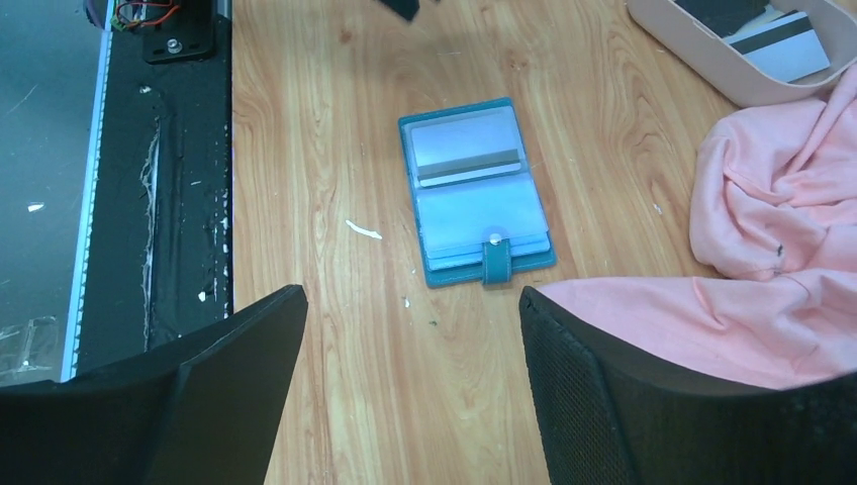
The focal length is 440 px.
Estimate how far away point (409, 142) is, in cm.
37.5
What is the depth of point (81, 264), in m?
0.36
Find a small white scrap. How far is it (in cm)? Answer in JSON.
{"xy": [358, 229], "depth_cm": 36.1}
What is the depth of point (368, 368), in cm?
32.3
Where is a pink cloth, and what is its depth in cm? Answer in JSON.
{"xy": [757, 328], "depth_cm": 28.8}
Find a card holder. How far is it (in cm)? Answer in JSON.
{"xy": [483, 232], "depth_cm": 33.7}
